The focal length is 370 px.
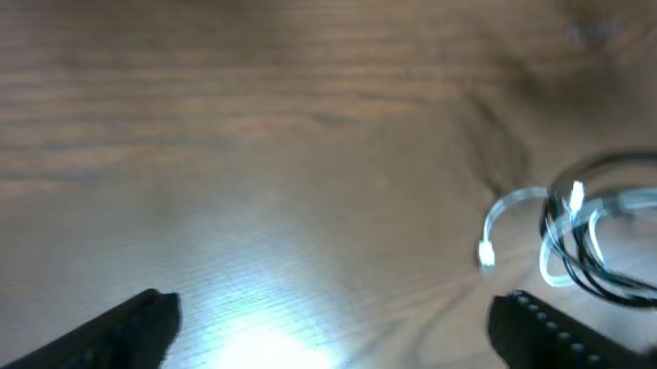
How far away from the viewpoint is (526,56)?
0.365 m

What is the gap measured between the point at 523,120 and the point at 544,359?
345 millimetres

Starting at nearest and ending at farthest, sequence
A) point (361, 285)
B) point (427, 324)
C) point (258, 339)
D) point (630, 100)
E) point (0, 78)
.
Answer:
point (0, 78)
point (258, 339)
point (361, 285)
point (427, 324)
point (630, 100)

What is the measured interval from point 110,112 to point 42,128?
0.038m

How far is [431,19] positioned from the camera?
1.052 feet

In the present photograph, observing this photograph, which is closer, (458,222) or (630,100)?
(458,222)

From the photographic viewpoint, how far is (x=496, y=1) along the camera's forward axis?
1.138 ft

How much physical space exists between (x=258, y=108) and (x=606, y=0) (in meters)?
0.420

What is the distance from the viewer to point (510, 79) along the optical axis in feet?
1.177

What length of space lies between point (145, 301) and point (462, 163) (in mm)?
310

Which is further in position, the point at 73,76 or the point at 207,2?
the point at 207,2

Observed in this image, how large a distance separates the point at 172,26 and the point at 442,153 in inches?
9.41

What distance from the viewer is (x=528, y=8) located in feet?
1.190

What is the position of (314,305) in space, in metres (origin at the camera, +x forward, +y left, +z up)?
(0.297, 0.011, -0.097)

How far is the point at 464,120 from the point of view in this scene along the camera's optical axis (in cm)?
34.1

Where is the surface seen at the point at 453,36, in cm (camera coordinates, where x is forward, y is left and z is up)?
(33.1, -11.4, 13.5)

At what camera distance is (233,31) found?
0.856ft

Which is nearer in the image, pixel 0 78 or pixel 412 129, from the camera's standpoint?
pixel 0 78

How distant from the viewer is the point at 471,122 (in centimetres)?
34.4

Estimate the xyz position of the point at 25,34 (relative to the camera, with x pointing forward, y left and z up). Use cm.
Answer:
(21.8, 17.9, 8.9)

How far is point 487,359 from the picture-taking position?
371 mm

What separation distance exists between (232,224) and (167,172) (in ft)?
0.189

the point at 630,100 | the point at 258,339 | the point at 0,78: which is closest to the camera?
the point at 0,78
